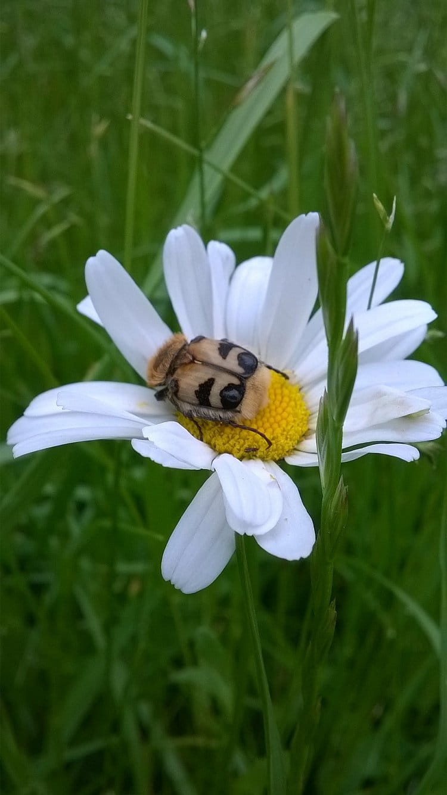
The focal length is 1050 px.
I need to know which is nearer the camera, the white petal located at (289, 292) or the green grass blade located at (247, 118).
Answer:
The white petal.
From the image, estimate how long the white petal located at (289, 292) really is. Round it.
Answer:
About 2 cm.
